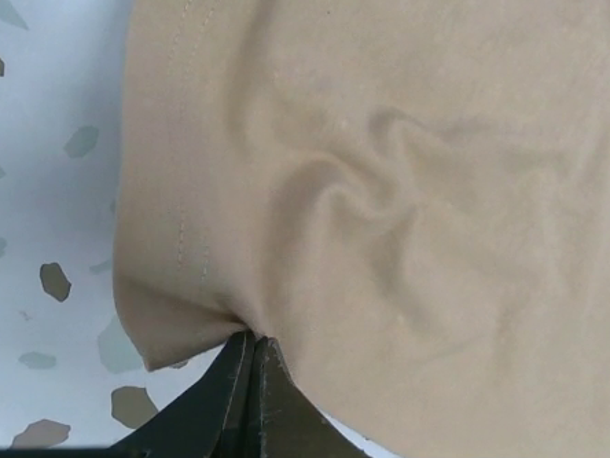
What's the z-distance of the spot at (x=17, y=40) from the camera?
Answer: It's 14.4 centimeters away.
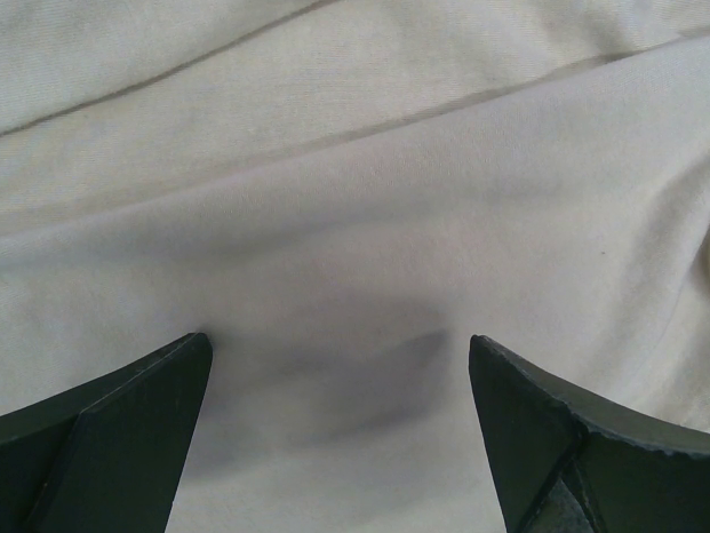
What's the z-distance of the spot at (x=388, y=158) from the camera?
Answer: It's 15.2 centimeters away.
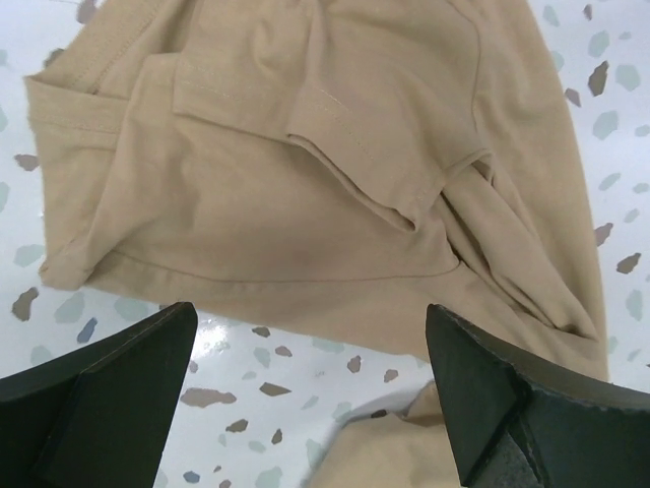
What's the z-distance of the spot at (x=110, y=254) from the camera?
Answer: It's 19.5 centimeters away.
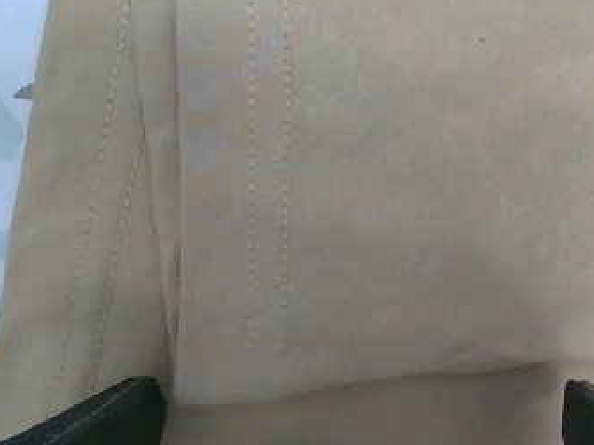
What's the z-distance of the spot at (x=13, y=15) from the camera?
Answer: It's 14.7 centimeters away.
